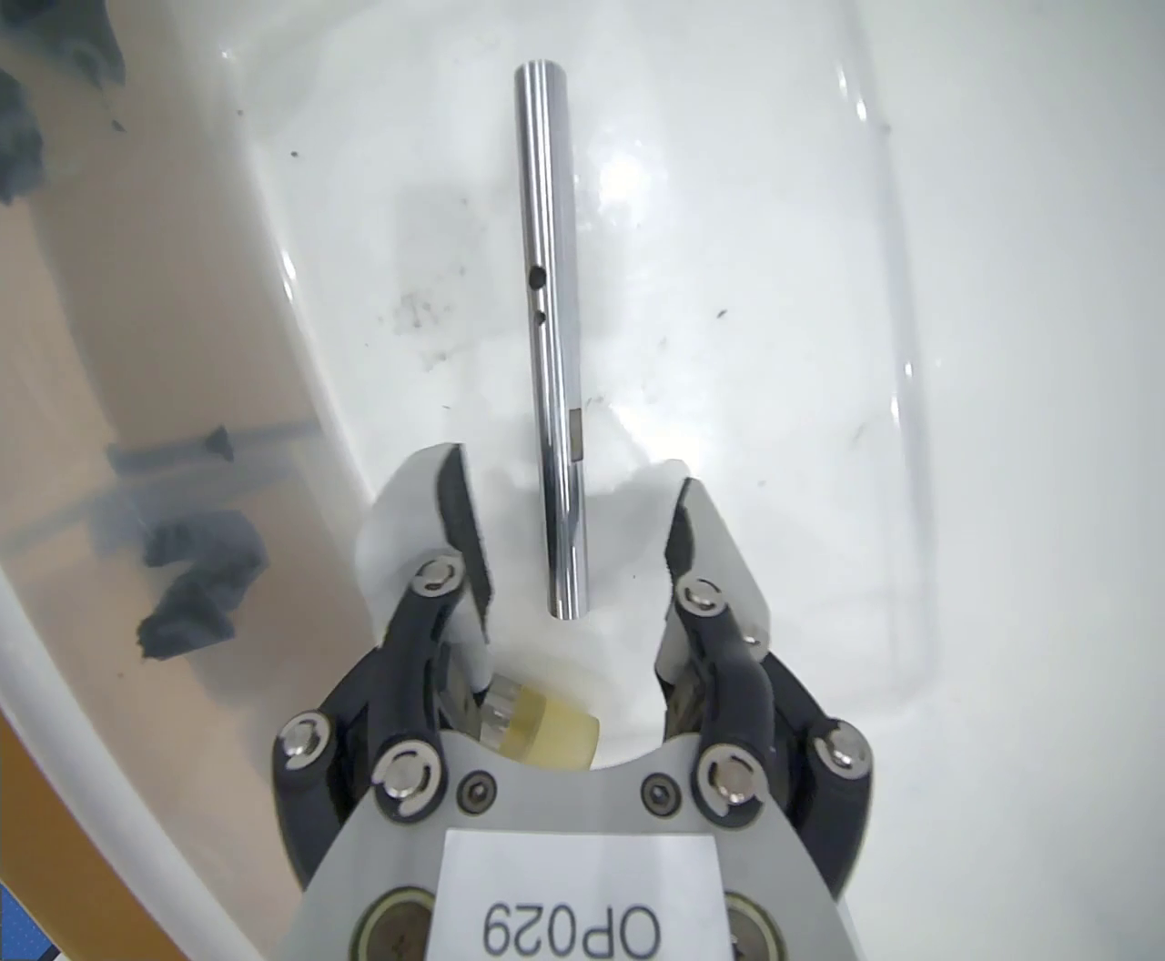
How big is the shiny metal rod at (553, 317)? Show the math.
Actual size ≈ 15.1 cm
Endpoints: (540, 60), (570, 618)
Size in pixels = √((570 - 540)² + (618 - 60)²) = 559 px
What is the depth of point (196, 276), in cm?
10.8
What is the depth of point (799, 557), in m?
0.14
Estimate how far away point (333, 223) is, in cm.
12.7
